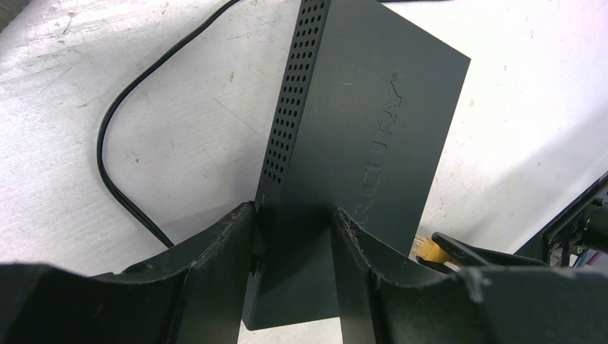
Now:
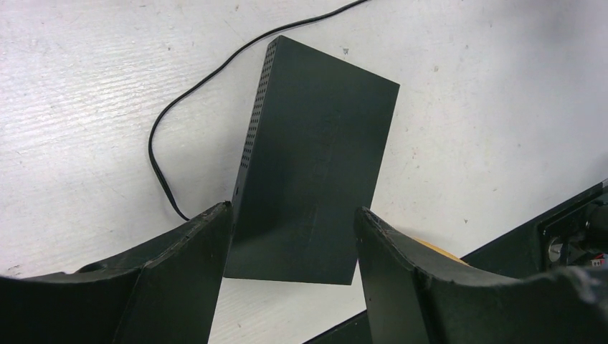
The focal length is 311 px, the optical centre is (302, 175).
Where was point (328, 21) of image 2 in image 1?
hidden
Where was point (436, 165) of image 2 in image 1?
[462, 208]
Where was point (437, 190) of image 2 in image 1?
[460, 233]
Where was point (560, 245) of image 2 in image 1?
[560, 249]
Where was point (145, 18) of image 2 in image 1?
[91, 123]
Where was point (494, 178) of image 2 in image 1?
[512, 204]
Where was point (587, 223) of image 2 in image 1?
[587, 222]
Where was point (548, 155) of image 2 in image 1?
[561, 166]
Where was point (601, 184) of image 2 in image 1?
[598, 179]
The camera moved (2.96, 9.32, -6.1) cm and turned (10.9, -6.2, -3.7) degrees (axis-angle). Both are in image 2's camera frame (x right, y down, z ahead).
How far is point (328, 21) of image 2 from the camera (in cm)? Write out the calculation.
In image 1: hidden, so can't triangulate
Depth by eye ≈ 23.0 cm
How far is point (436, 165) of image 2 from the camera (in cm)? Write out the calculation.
In image 1: (462, 208)
Lens distortion: small
With the camera's turn undone = (462, 208) rotated by (-10.9, 6.2, 3.7) degrees = (511, 287)
Disparity in y = 287 − 165 = 122 px
Pixels from centre = 287 − 175 = 112 px
Depth = (focal length × move down − pixels from centre × move ahead) ÷ disparity = (311 × 9.32 − 112 × (-6.1)) ÷ 122 = (2898.52 − (-683.2)) ÷ 122 = 3581.72 ÷ 122 = 29.4 cm
